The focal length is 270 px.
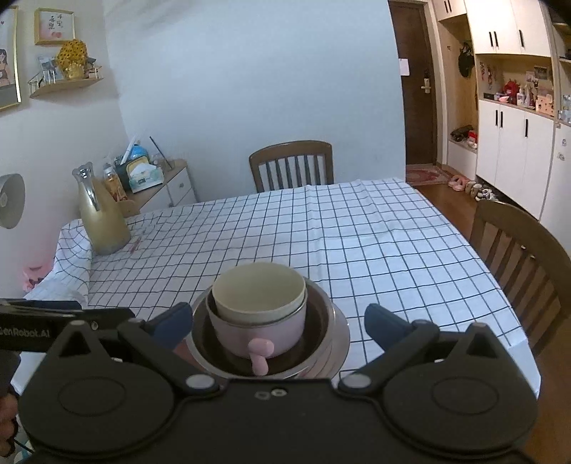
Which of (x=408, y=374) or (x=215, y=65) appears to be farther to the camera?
(x=215, y=65)

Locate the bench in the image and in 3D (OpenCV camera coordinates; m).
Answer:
(357, 243), at (0.166, -0.001, 0.560)

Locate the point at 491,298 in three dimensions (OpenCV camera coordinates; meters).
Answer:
(0.366, 0.095, 0.346)

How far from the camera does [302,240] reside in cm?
60.4

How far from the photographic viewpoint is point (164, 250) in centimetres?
67.6

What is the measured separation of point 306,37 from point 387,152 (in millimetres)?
793

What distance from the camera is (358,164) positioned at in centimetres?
143.5

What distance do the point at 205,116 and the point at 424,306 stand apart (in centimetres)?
139.5

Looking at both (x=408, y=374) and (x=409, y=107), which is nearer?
(x=408, y=374)

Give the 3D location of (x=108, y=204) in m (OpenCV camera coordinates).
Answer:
(-0.528, -0.120, 0.688)

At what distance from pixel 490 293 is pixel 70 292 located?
95.7cm

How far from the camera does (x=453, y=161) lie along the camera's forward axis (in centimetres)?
253.1

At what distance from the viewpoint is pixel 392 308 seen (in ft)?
1.290

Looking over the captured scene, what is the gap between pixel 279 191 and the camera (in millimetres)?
875

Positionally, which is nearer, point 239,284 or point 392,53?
point 239,284

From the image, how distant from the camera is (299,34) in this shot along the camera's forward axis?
1061 mm

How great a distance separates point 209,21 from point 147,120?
681 millimetres

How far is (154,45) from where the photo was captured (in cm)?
106.3
